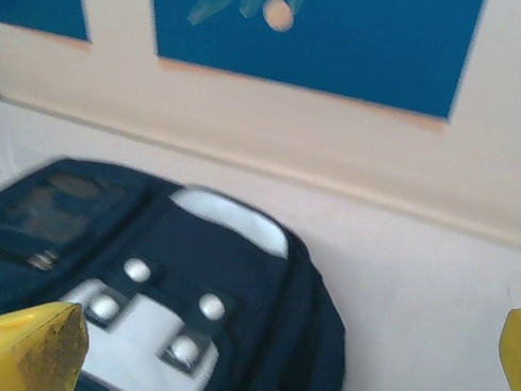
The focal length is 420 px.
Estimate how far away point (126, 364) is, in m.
0.242
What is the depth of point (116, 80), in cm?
66.5
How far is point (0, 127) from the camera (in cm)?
66.4
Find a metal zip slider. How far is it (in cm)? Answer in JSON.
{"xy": [45, 261], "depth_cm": 29.0}
